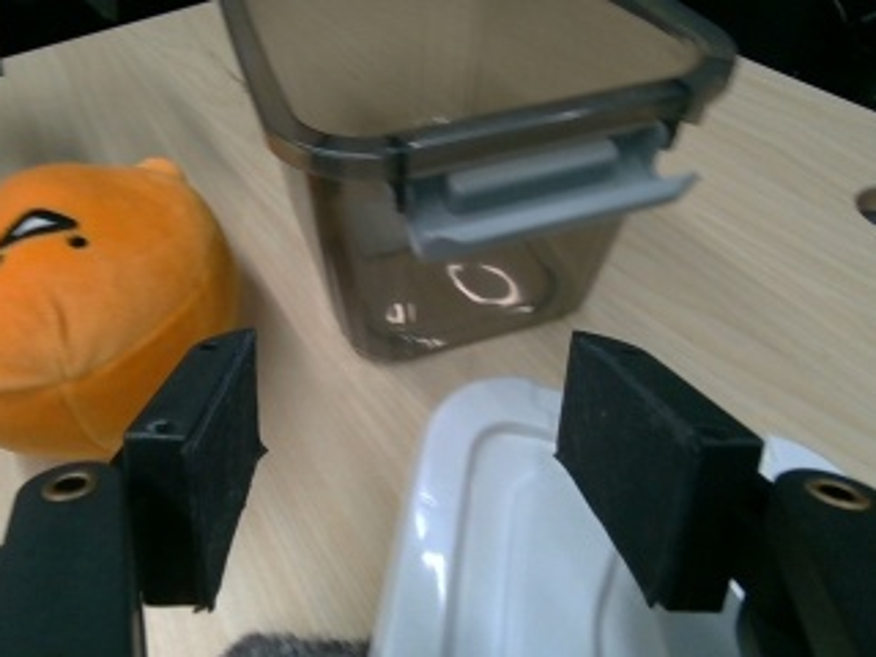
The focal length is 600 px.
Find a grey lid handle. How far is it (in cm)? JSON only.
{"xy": [559, 187], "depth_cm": 19.5}
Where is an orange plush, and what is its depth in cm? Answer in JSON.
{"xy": [80, 283], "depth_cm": 19.6}
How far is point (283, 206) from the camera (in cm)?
37.1
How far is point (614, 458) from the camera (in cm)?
8.6
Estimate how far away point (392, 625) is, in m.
0.172
